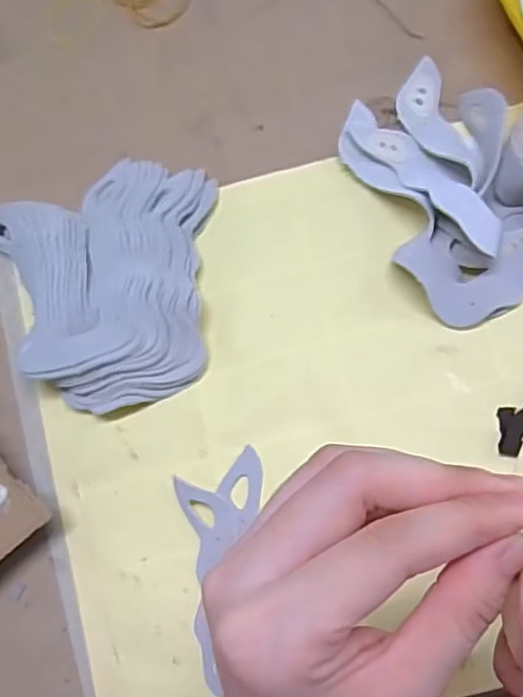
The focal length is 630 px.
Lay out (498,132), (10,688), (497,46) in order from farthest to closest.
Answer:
(497,46), (498,132), (10,688)

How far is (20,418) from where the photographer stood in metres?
0.38

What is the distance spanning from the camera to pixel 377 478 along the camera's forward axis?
0.16 metres

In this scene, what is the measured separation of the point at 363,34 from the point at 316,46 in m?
0.03

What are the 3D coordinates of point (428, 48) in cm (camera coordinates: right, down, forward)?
(10.1, -17.2, 41.9)

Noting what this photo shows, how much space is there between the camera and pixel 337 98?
1.358 ft

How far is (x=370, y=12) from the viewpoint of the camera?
0.43m

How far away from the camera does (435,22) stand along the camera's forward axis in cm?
42.4

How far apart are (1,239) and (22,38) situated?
135mm

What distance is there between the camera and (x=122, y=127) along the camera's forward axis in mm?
427

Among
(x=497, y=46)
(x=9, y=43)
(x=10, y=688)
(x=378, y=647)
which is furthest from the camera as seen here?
(x=9, y=43)

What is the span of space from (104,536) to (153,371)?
0.10 m

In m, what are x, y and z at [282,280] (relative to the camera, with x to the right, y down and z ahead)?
(0.013, -0.034, 0.382)

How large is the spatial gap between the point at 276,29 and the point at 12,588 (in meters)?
0.37

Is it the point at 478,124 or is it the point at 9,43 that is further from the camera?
the point at 9,43

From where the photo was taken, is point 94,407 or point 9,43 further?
point 9,43

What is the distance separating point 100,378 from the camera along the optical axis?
1.179 feet

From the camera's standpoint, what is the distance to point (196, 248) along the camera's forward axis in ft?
1.29

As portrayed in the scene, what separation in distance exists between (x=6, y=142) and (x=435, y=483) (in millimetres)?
378

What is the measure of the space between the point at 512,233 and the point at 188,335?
0.19 meters

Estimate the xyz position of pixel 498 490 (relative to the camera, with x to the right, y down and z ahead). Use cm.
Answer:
(6.3, 3.9, 16.0)

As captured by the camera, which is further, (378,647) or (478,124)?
(478,124)

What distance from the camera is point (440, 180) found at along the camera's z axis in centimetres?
37.8
